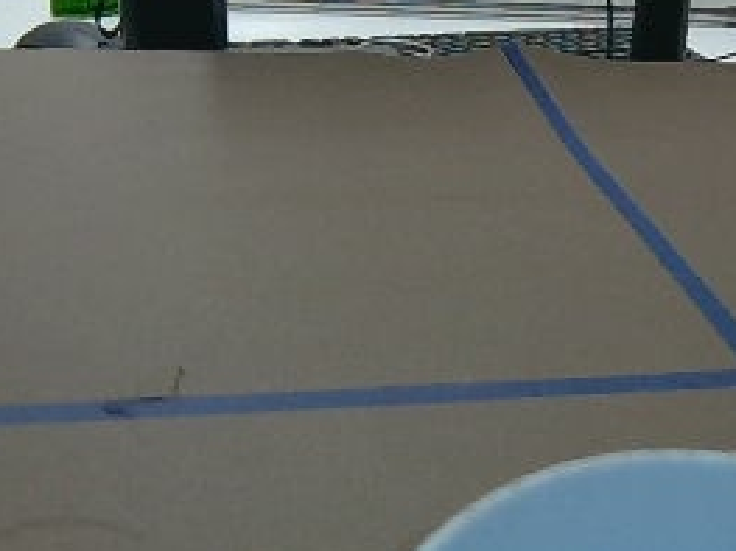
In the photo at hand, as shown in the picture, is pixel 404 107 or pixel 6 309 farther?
pixel 404 107

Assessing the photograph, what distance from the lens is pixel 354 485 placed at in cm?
33.1

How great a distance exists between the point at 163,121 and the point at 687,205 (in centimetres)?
24.4

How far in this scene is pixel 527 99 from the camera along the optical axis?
26.24 inches

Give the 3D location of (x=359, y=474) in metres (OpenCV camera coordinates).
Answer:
(-0.002, 0.051, 0.337)

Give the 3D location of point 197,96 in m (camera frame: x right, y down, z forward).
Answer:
(-0.082, -0.088, 0.647)

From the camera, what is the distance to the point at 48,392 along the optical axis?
0.374 meters

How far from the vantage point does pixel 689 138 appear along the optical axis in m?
0.612

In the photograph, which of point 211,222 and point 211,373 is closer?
point 211,373

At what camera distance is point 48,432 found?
35.5cm

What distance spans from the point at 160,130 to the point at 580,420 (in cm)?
30.0

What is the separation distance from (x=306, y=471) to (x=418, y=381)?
2.24 inches

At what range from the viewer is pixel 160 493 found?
0.327m

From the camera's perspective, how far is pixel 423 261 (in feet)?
1.529

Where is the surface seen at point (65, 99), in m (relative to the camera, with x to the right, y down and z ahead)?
(-0.141, -0.084, 0.639)

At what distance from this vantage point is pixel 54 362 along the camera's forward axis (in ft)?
1.280

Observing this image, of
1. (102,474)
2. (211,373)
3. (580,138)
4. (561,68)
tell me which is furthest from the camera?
(561,68)

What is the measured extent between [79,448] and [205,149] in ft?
0.817

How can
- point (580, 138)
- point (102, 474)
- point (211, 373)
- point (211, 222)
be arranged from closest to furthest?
point (102, 474), point (211, 373), point (211, 222), point (580, 138)

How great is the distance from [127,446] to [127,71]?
1.224ft

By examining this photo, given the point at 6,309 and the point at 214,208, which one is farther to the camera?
the point at 214,208

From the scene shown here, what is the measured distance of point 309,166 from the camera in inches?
22.03

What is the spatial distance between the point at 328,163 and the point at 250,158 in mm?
33
